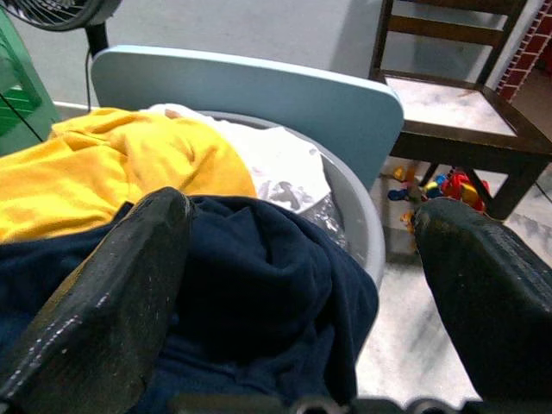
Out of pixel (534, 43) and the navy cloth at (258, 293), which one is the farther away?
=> pixel (534, 43)
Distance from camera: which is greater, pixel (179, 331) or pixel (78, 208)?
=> pixel (78, 208)
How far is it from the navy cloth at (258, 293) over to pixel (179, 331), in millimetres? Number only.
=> 50
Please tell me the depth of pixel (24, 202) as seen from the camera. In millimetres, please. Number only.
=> 264
